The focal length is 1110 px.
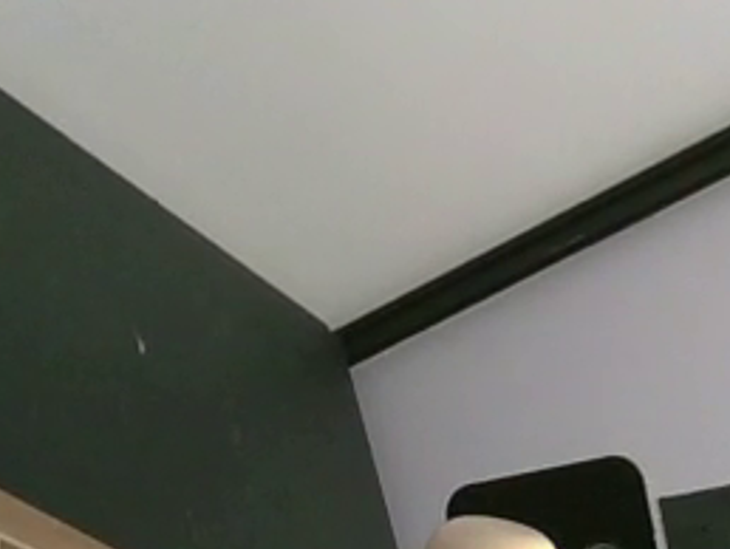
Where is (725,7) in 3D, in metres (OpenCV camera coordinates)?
(0.270, -0.198, 0.848)

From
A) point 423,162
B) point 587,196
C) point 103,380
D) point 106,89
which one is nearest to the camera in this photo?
point 103,380

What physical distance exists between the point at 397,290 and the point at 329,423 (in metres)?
0.190

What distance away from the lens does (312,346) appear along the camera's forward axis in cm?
95.6

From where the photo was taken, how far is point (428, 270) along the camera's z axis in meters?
1.040

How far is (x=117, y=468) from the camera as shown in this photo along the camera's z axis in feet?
2.034

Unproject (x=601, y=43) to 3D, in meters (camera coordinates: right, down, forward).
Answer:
(0.177, -0.170, 0.853)

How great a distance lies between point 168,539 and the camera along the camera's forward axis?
2.051ft

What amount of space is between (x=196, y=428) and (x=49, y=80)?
251mm

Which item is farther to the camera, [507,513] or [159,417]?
[159,417]

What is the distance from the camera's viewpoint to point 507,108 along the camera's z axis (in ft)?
2.916

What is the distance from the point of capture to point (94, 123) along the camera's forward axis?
0.808m

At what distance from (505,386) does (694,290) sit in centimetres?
18.6

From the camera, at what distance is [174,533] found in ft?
2.081

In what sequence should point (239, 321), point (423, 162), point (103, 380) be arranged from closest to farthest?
point (103, 380) < point (239, 321) < point (423, 162)

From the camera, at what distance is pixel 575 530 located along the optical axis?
212 mm

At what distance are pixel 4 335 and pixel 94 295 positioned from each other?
104mm

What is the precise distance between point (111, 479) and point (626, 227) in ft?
1.853

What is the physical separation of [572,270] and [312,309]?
242mm

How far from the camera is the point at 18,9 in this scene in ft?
2.364

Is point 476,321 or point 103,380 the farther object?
point 476,321

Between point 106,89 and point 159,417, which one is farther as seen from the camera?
point 106,89

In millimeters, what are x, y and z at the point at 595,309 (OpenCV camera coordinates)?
(205, 32, 984)
